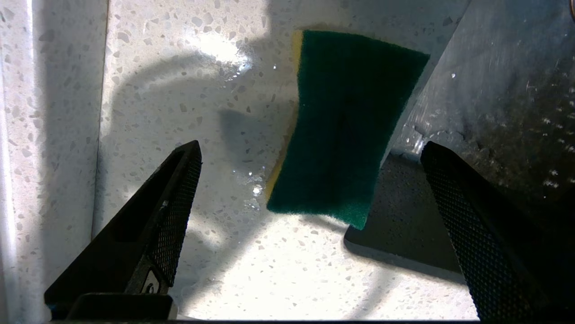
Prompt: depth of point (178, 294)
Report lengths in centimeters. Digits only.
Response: 21.3

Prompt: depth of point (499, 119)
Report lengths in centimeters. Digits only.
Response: 37.0

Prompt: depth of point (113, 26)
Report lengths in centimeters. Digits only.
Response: 13.8

